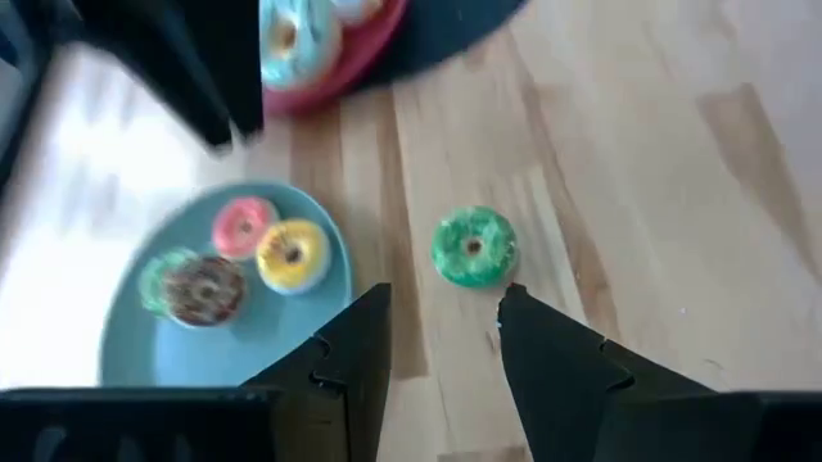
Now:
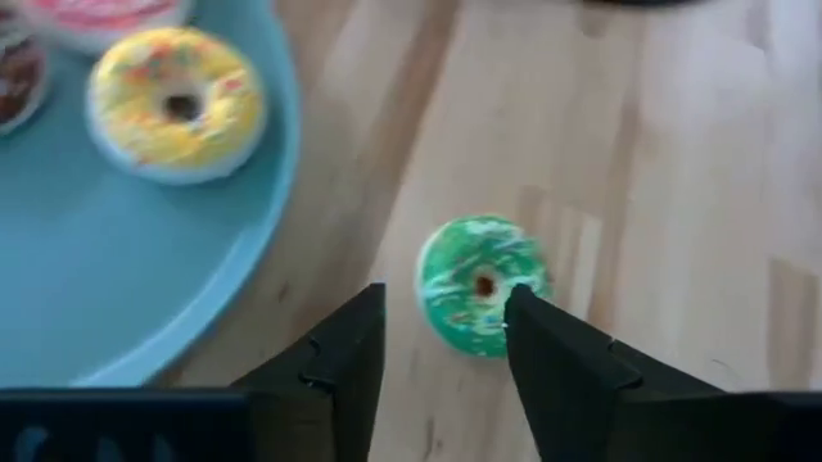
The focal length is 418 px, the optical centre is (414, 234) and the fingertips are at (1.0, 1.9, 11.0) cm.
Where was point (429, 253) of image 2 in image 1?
[432, 248]
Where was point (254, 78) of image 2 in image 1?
[314, 226]
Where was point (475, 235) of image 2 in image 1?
[447, 224]
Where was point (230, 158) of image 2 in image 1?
[321, 266]
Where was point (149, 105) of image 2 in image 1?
[281, 263]
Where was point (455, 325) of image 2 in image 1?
[458, 274]
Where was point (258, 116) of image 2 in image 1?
[323, 241]
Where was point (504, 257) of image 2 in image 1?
[470, 226]
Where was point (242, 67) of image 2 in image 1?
[306, 224]
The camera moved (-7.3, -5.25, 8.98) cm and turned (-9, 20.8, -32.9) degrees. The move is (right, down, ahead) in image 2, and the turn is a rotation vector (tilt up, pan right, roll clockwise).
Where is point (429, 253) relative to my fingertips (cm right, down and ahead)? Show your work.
Match in image 1: (432, 248)
Lens distortion: small
Corrected for the turn = (432, 248) rotated by (9, -20.8, 32.9) degrees = (292, 147)
Disparity in x = 292 − 429 = -137 px
Pixels from centre = 292 − 414 = -122 px
Depth = (focal length × move right − pixels from centre × move ahead) ÷ disparity = (418 × (-7.3) − (-122) × 8.98) ÷ (-137) = (-3051.4 − (-1095.56)) ÷ (-137) = -1955.84 ÷ (-137) = 14.3 cm
Right of the camera = (x − centre x) × depth ÷ focal length = (429 − 414) × 14.3 ÷ 418 = 0.5 cm
Down from the camera = (y − centre y) × depth ÷ focal length = (253 − 234) × 14.3 ÷ 418 = 0.7 cm
Offset = (right, down, depth) − fingertips = (0.5, 0.7, 14.3) − (1.0, 1.9, 11.0) = (-0.5, -1.2, 3.3) cm
Would the fingertips close on that exact spot? no
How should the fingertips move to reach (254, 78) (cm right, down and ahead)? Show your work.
Match in image 1: (314, 226)
Lens distortion: small
Corrected for the turn = (314, 226) rotated by (9, -20.8, 32.9) degrees = (180, 43)
Disparity in x = 180 − 254 = -74 px
Pixels from centre = 180 − 414 = -234 px
Depth = (focal length × move right − pixels from centre × move ahead) ÷ disparity = (418 × (-7.3) − (-234) × 8.98) ÷ (-74) = (-3051.4 − (-2101.32)) ÷ (-74) = -950.08 ÷ (-74) = 12.8 cm
Right of the camera = (x − centre x) × depth ÷ focal length = (254 − 414) × 12.8 ÷ 418 = -4.9 cm
Down from the camera = (y − centre y) × depth ÷ focal length = (78 − 234) × 12.8 ÷ 418 = -4.8 cm
Offset = (right, down, depth) − fingertips = (-4.9, -4.8, 12.8) − (1.0, 1.9, 11.0) = (-5.9, -6.7, 1.8) cm
Would the fingertips close on that exact spot? no
